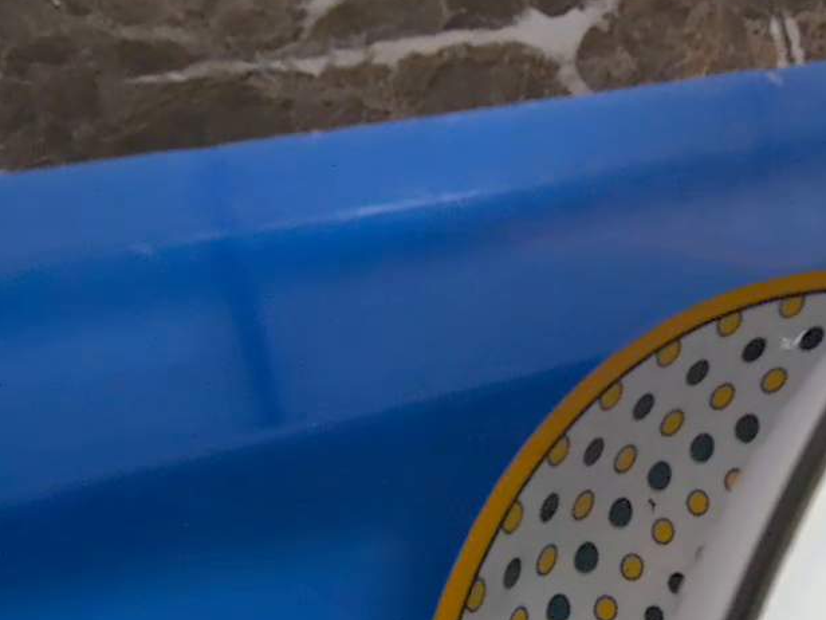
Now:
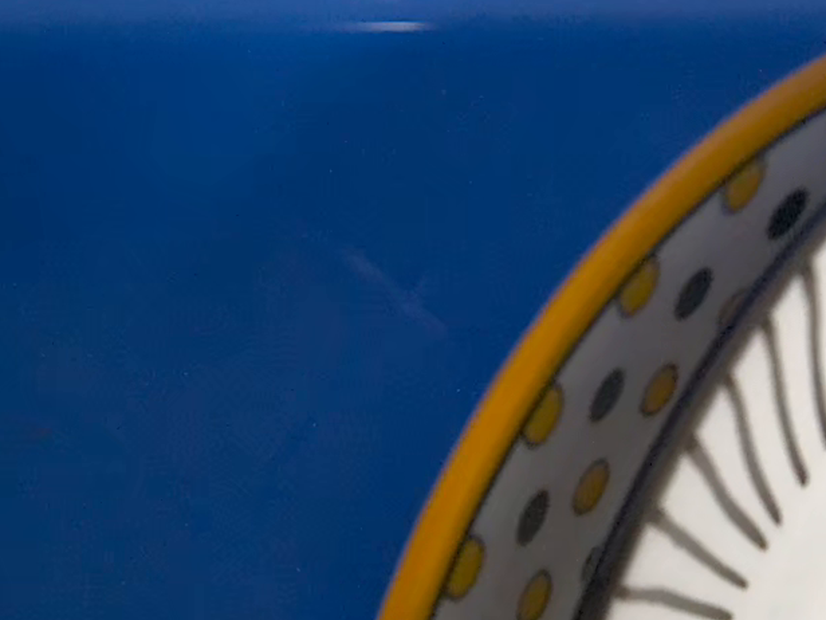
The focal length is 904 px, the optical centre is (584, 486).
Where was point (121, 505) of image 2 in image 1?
out of view
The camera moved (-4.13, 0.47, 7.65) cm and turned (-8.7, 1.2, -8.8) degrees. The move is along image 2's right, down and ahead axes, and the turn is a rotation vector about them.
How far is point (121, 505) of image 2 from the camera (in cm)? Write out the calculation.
Match in image 1: out of view, so can't triangulate
Depth ≈ 10.4 cm
